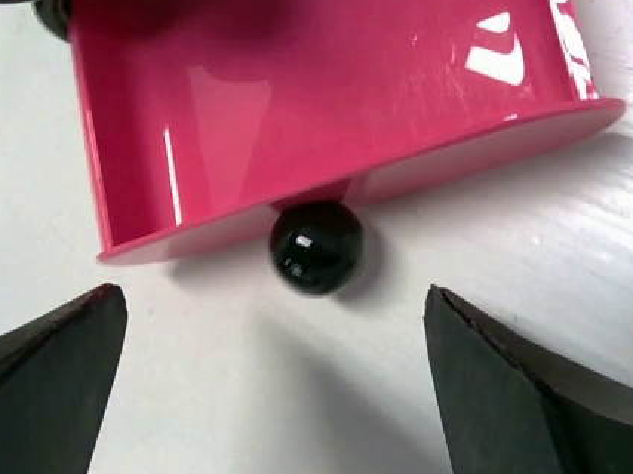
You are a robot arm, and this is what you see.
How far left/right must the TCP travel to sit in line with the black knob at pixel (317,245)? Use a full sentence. Measured sideways from the fingers, the position of the black knob at pixel (317,245) is 12 mm right.
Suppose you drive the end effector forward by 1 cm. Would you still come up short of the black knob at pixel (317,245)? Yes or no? Yes.
